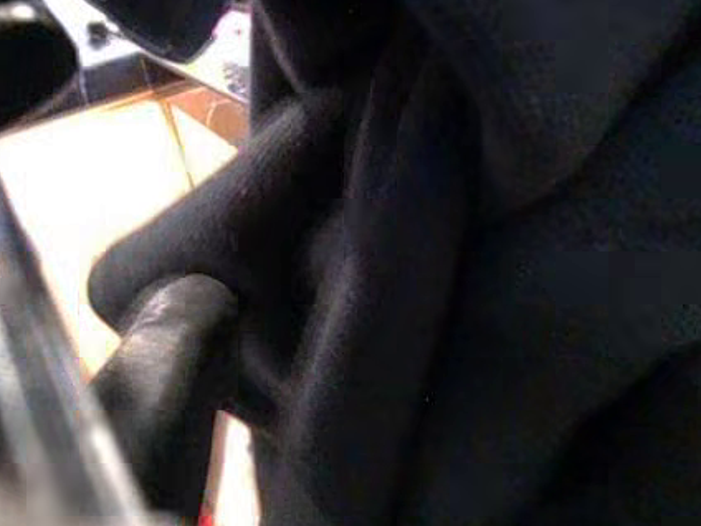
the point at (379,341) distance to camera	7 centimeters
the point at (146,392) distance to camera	7 centimeters
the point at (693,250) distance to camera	7 centimeters
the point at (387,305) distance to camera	7 centimeters
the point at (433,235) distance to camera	7 centimeters
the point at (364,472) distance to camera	8 centimeters
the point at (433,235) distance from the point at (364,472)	3 centimeters
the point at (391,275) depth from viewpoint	7 centimeters
